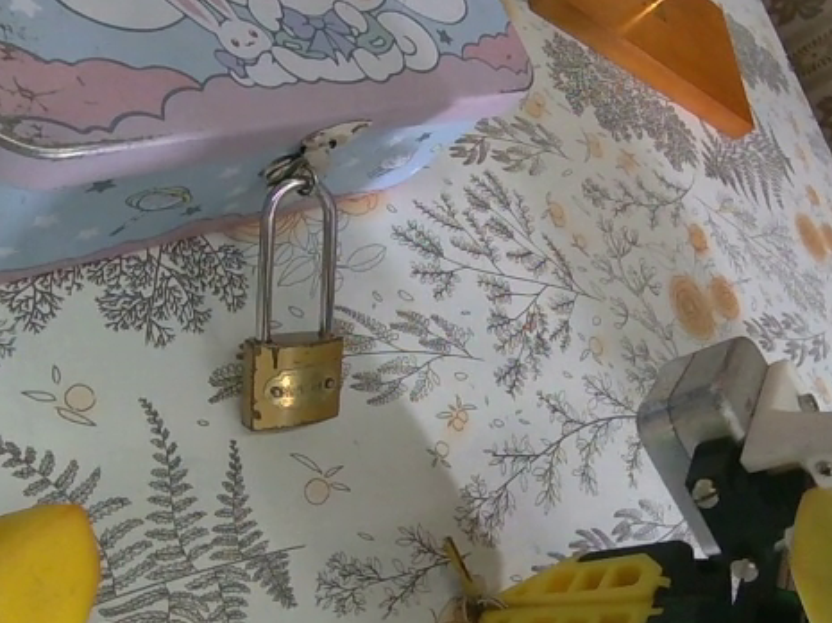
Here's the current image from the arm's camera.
Q: Assuming the fingertips can cover 2.2 inches in a straight line, is the blue cartoon tin @ (174, 8) too far for them to reach?
a. Yes
b. No
A: a. Yes
Q: From the small brass padlock @ (292, 376), is the gripper toward the right or left edge of the image?
a. right
b. left
A: a. right
Q: To be placed on the blue cartoon tin @ (174, 8), does the small brass padlock @ (292, 376) have to go down or up in the frame?
a. up
b. down
A: a. up
